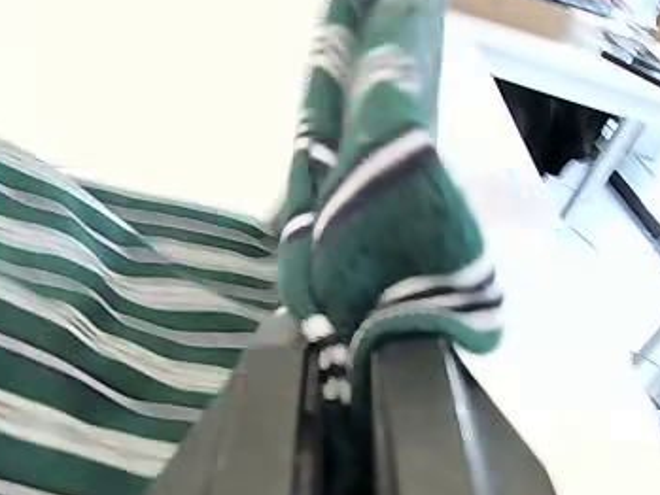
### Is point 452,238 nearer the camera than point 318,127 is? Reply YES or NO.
YES

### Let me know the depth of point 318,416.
around 63 mm

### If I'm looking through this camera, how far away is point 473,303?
around 70 mm

